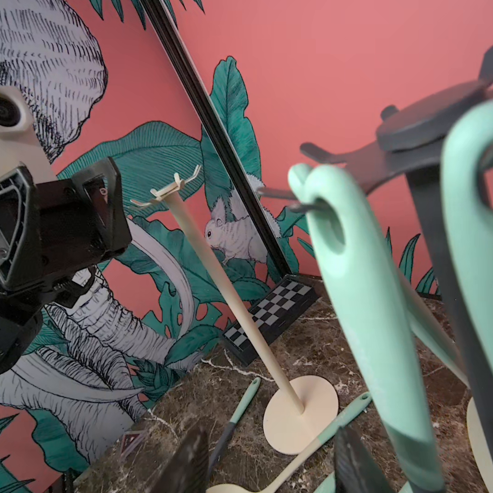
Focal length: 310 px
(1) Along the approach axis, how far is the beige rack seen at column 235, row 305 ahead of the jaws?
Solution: 30.2 cm
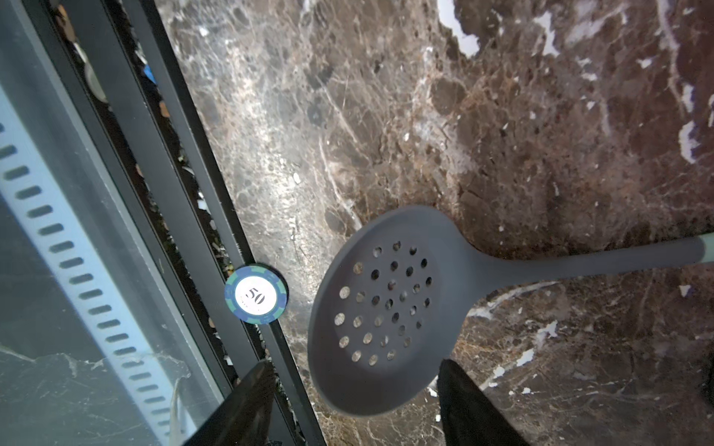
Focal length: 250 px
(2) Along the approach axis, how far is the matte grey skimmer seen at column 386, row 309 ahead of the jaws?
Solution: 4.1 cm
